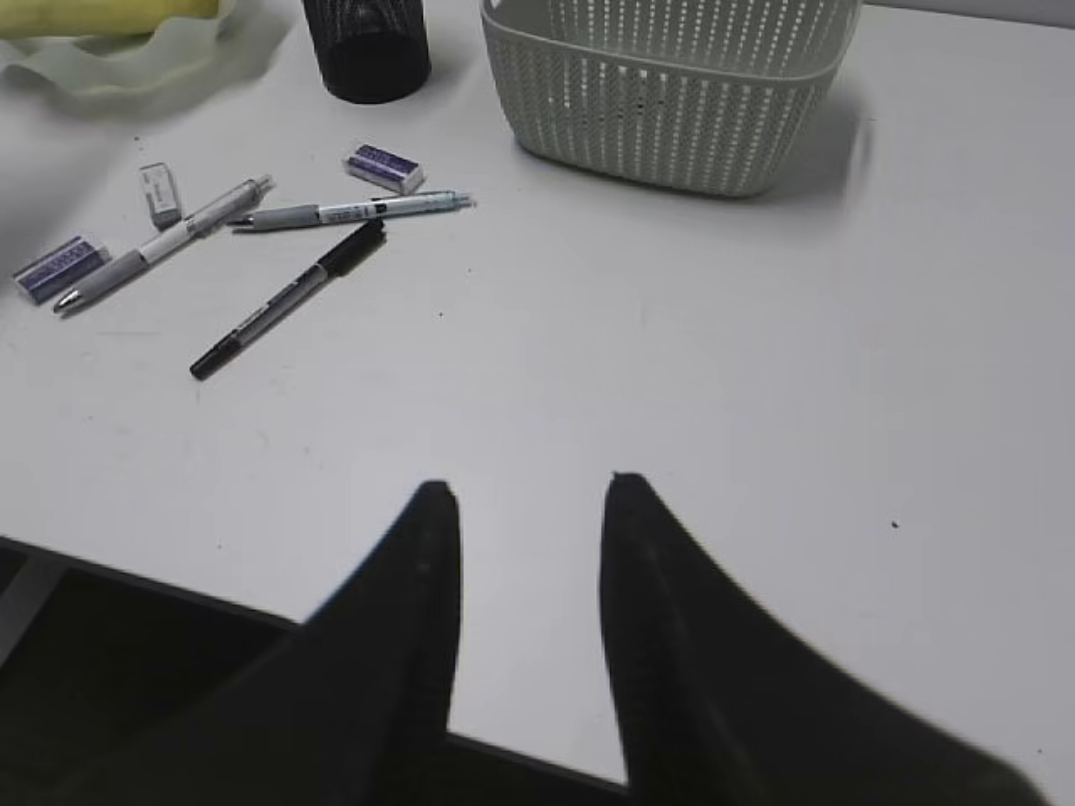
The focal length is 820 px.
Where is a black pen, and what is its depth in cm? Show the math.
Pixel: (338, 264)
Opposite edges: (196, 376), (383, 226)
Apparent size = √((383 − 196)² + (376 − 226)²) = 240 px
Physical size ≈ 13.4 cm
Depth = focal length × physical size ÷ apparent size = 820 × 13.4 ÷ 240 = 45.8 cm
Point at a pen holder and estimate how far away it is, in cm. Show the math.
Pixel: (372, 46)
Opposite edges: (316, 52), (427, 52)
Apparent size = 427 − 316 = 111 px
Physical size ≈ 7.3 cm
Depth = focal length × physical size ÷ apparent size = 820 × 7.3 ÷ 111 = 53.9 cm
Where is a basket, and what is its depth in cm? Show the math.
Pixel: (674, 93)
Opposite edges: (501, 98), (822, 98)
Apparent size = 822 − 501 = 321 px
Physical size ≈ 18.3 cm
Depth = focal length × physical size ÷ apparent size = 820 × 18.3 ÷ 321 = 46.7 cm
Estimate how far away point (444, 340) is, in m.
0.436
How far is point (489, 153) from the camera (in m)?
0.529
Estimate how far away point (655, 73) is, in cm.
43.5
